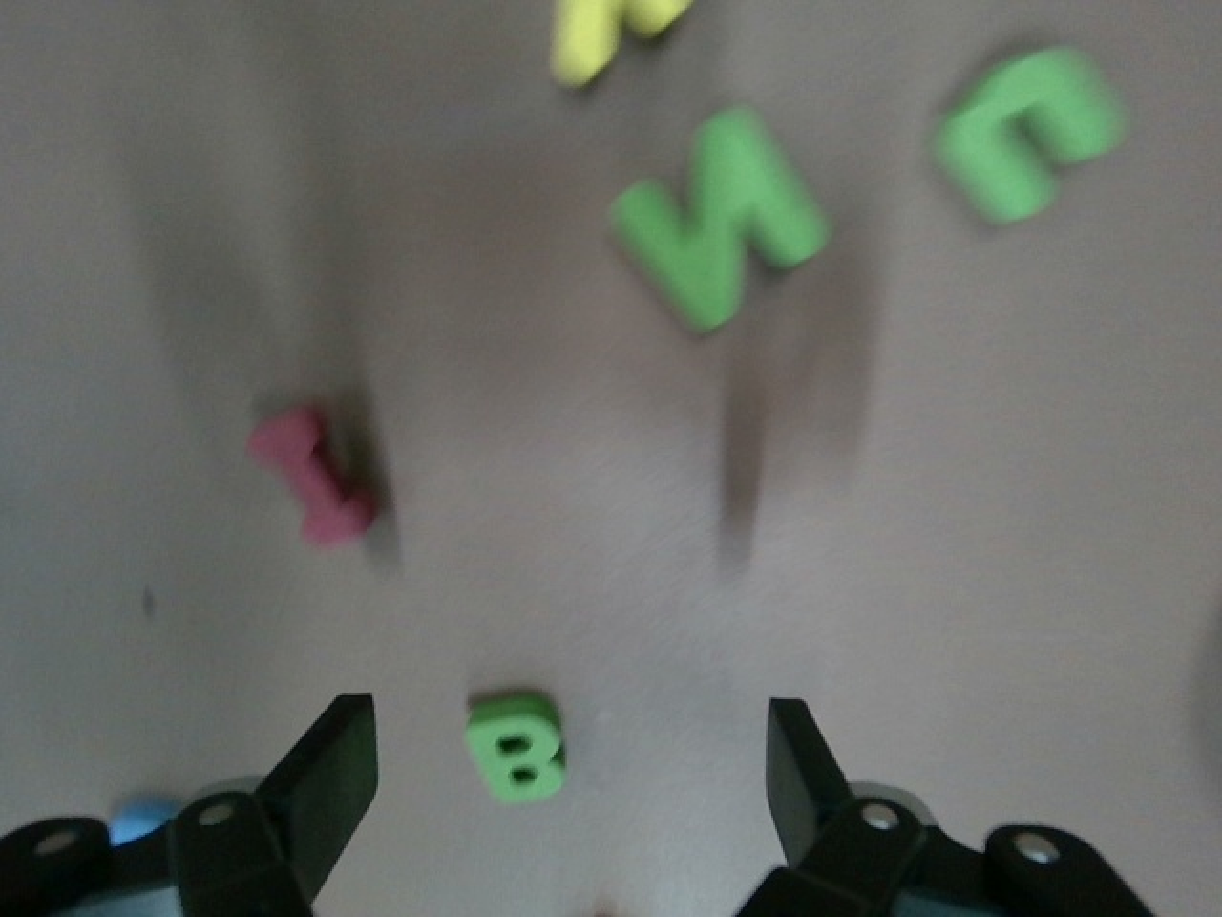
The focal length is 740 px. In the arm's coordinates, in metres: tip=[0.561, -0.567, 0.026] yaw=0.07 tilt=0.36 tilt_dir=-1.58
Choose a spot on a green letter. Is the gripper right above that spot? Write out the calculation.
Green letter: at (749, 195)
Spot straight below the gripper: (581, 643)
Error right in the image: about 0.037 m
Error up in the image: about 0.113 m
Image right, in the arm's axes = (cos(yaw), sin(yaw)) = (cos(0.07), sin(0.07)) = (0.998, 0.070)
Image up, in the arm's axes = (-sin(yaw), cos(yaw)) = (-0.070, 0.998)
Move = error right * image right + error up * image up = 0.037 * (0.998, 0.070) + 0.113 * (-0.070, 0.998) = (0.029, 0.115) m
New position = tip + move = (0.561, -0.567) + (0.029, 0.115) = (0.590, -0.452) m
Length of the move = sqrt(0.029^2 + 0.115^2) = 0.119 m
Lined up (within 0.02 m)? 0.119 >= 0.02, so no
